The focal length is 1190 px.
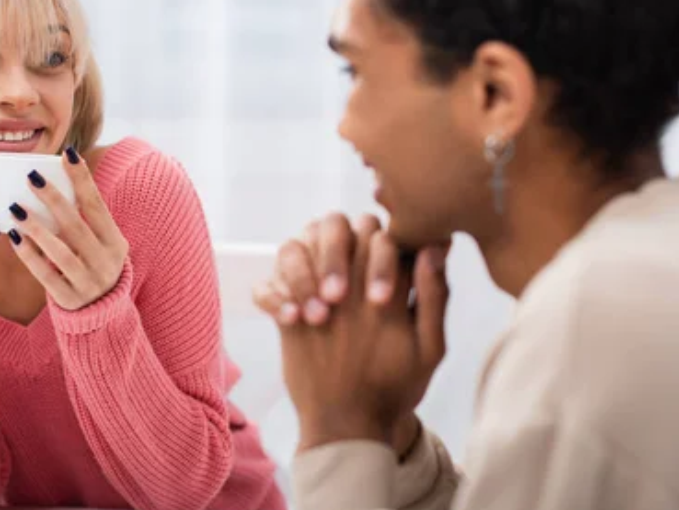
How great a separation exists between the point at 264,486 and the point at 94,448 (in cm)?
33

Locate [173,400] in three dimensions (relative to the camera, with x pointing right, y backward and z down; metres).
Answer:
(-0.19, -1.40, 0.17)

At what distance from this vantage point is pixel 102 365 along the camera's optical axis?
1.34 m

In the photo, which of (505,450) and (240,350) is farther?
(240,350)

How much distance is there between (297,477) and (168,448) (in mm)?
458

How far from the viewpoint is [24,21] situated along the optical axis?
1435 mm

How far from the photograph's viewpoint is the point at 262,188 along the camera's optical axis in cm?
290

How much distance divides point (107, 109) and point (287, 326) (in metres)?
2.03

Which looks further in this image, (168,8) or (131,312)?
(168,8)

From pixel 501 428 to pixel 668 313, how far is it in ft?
0.42

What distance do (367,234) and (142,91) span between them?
1977mm

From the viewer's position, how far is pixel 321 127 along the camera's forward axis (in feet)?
9.34

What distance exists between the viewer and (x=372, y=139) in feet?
3.08

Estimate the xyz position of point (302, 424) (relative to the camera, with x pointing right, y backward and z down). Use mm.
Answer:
(-30, -989, 140)

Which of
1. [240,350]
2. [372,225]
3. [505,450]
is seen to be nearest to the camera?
[505,450]

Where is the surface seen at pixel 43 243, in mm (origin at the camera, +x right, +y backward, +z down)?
(-312, -1252, -12)

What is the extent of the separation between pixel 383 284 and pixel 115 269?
422 millimetres

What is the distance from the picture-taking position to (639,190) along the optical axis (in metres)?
0.89

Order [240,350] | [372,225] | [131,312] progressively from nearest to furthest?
1. [372,225]
2. [131,312]
3. [240,350]

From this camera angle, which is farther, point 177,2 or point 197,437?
point 177,2

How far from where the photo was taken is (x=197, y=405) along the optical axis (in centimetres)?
144

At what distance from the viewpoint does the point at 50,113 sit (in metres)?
1.46

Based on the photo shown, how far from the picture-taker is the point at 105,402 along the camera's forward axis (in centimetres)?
137
